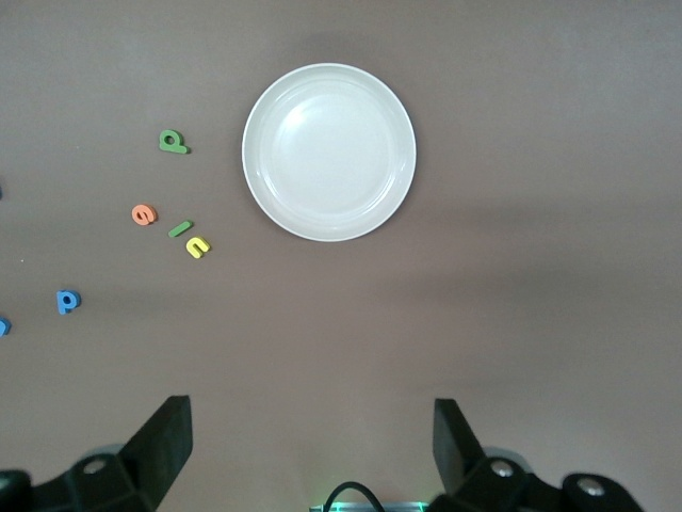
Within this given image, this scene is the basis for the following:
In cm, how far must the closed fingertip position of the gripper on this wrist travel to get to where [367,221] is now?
35.6

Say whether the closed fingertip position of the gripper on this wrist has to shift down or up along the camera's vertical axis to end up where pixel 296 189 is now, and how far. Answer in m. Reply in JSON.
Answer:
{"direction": "up", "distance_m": 0.142}

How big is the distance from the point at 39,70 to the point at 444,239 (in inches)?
20.19

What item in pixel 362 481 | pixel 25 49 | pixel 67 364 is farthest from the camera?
pixel 362 481

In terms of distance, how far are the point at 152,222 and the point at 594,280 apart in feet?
1.892

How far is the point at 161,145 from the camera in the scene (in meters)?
0.486

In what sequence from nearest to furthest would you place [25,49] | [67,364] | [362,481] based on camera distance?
[25,49], [67,364], [362,481]

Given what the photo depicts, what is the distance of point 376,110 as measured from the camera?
0.467m

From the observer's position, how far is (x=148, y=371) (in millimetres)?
583

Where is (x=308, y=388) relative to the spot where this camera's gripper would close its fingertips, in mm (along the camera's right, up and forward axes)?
(-40, -128, 427)

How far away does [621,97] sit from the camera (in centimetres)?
47.4

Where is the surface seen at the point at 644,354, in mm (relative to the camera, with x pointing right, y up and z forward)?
(423, -136, 574)

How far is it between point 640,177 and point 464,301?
10.32 inches

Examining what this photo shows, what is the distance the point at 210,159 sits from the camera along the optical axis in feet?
1.622

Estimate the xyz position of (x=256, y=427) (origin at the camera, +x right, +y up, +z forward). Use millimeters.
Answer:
(-130, -252, 612)

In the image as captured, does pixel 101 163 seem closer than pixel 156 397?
Yes

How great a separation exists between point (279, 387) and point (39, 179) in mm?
408

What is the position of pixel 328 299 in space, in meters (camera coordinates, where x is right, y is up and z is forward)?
(-0.020, -0.055, 0.550)

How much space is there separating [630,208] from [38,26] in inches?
28.47

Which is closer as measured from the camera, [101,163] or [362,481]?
[101,163]

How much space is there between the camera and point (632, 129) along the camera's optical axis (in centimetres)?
48.4

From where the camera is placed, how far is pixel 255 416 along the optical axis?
60.6cm

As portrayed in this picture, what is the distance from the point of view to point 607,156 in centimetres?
49.4

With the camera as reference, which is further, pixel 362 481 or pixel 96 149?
pixel 362 481

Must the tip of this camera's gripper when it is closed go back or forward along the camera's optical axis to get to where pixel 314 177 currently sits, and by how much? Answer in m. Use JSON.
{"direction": "forward", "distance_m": 0.332}

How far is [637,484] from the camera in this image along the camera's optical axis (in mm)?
642

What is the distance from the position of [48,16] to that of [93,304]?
1.125ft
